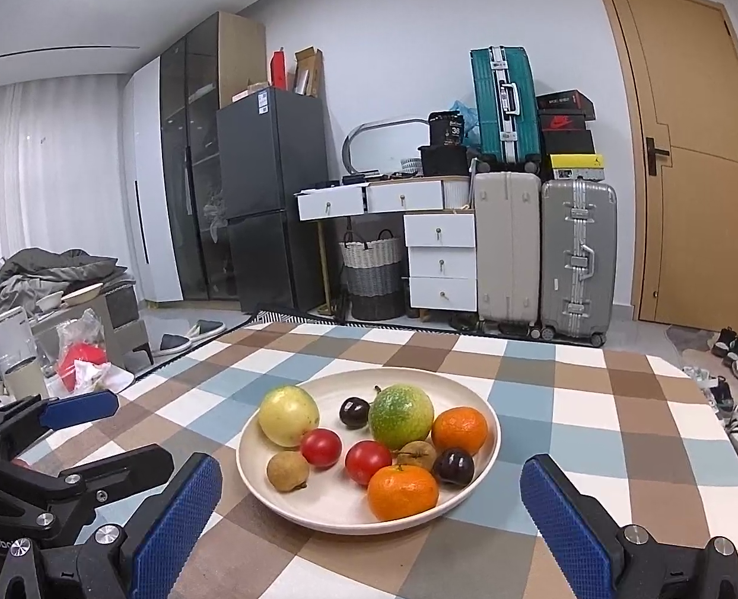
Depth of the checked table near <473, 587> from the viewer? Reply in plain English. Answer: The checked table near <473, 587> has a depth from the camera of 13.9 centimetres.
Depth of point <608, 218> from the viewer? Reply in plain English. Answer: Point <608, 218> has a depth from the camera of 126.2 centimetres.
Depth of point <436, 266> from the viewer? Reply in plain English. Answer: Point <436, 266> has a depth from the camera of 174.2 centimetres.
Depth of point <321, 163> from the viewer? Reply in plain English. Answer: Point <321, 163> has a depth from the camera of 227.8 centimetres.
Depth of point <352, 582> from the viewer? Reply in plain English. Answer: Point <352, 582> has a depth from the camera of 15.0 centimetres.
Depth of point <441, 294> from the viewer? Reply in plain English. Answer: Point <441, 294> has a depth from the camera of 177.1 centimetres.
